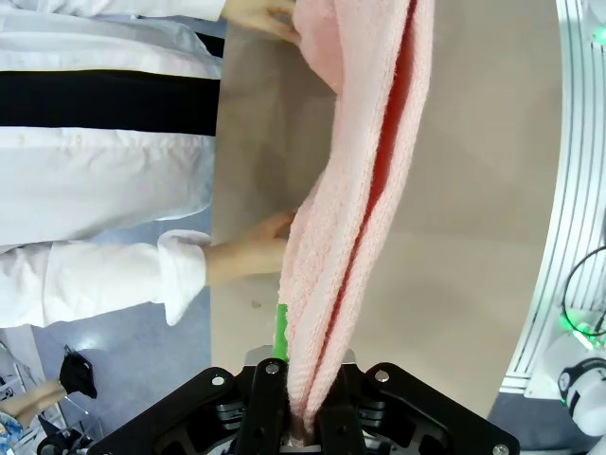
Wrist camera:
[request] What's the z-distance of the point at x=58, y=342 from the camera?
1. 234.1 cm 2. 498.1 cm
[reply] 1. 234.1 cm
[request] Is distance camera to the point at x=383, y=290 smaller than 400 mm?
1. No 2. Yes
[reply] 1. No
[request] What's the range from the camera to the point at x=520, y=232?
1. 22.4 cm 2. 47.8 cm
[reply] 2. 47.8 cm
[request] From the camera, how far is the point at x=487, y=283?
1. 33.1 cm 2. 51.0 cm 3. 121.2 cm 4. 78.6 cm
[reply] 2. 51.0 cm
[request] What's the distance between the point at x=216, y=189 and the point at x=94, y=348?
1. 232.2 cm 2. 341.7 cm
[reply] 1. 232.2 cm
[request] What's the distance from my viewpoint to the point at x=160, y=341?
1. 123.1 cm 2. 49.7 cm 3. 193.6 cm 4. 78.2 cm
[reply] 3. 193.6 cm
